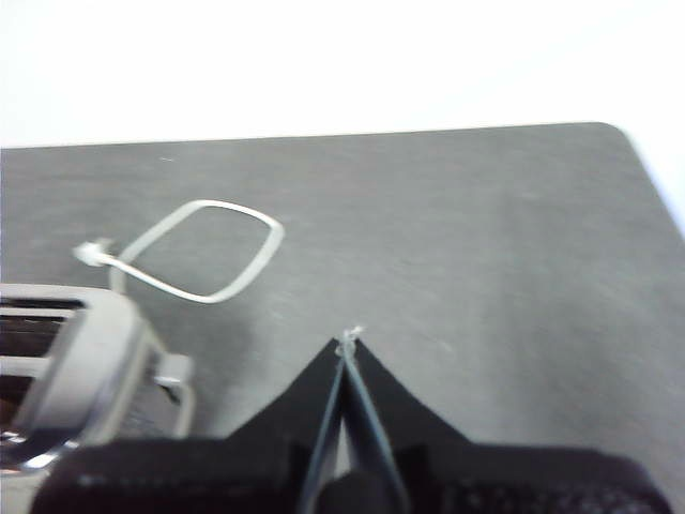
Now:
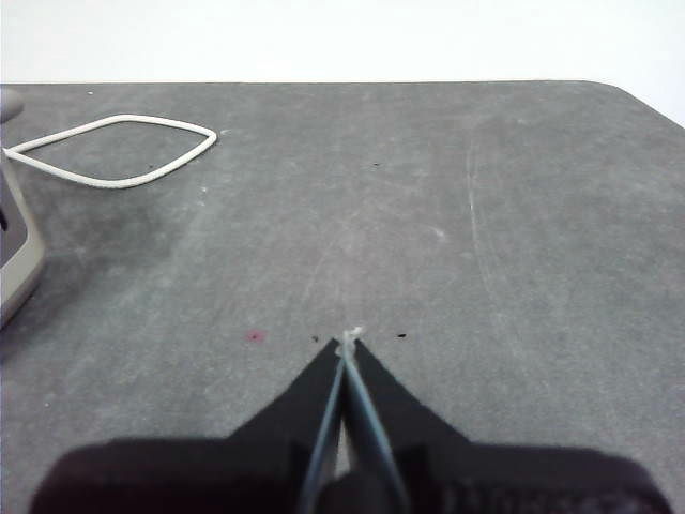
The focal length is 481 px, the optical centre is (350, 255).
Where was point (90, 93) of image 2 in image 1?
[168, 160]
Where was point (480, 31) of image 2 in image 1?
[504, 91]
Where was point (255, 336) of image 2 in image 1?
hidden
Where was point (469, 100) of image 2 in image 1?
[489, 161]
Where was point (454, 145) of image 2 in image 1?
[470, 235]
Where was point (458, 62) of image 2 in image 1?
[483, 115]
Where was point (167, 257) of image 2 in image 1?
[265, 378]
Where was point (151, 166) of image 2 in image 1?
[235, 270]
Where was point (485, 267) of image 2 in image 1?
[480, 390]
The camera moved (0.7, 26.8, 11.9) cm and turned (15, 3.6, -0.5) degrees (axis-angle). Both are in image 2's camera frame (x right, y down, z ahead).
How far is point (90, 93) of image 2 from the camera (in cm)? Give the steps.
Match in image 1: (168, 160)
Lens distortion: small
Without the rotation = (168, 160) rotated by (-15, -3.6, 0.5) degrees = (136, 285)
Disparity in y = 285 - 93 = 192 px
Pixels from centre = 285 - 255 = 30 px
Depth = (focal length · move down - pixels from centre · move ahead) / disparity = (481 · 26.8 - 30 · 11.9) / 192 = (12890.8 - 357) / 192 = 12533.8 / 192 = 65.3 cm
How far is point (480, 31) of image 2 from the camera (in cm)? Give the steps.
Match in image 1: (504, 91)
Lens distortion: small
Without the rotation = (504, 91) rotated by (-15, -3.6, 0.5) degrees = (465, 226)
Disparity in y = 226 - 31 = 195 px
Pixels from centre = 226 - 255 = -29 px
Depth = (focal length · move down - pixels from centre · move ahead) / disparity = (481 · 26.8 - (-29) · 11.9) / 195 = (12890.8 - (-345.1)) / 195 = 13235.9 / 195 = 67.9 cm
